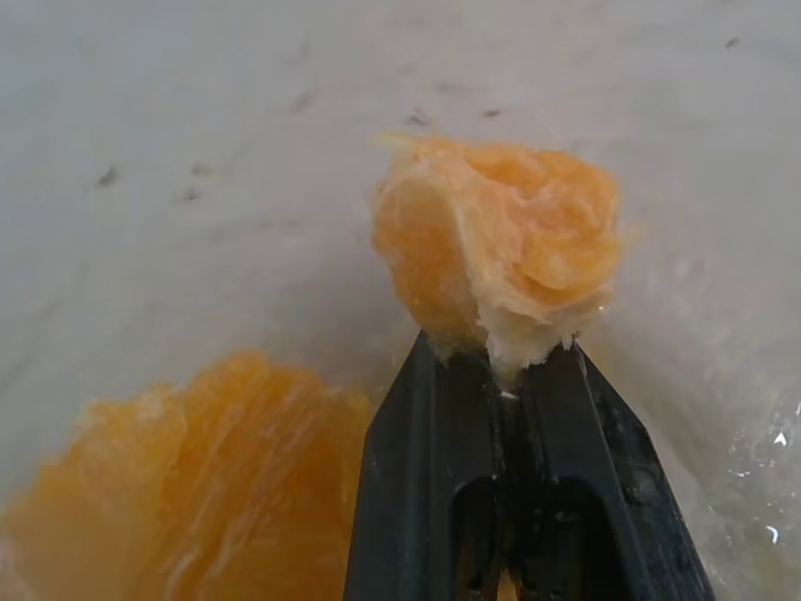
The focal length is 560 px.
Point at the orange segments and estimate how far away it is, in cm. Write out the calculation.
Location: (495, 239)
Endpoints: (373, 244), (612, 279)
Apparent span = √((612 − 373)² + (279 − 244)²) = 242 px
Actual span ≈ 3.4 cm
Distance from the camera = focal length × actual span ÷ apparent span = 560 × 3.4 ÷ 242 = 7.9 cm
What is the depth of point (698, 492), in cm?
9.9
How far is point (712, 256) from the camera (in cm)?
12.3
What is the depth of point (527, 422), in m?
0.068
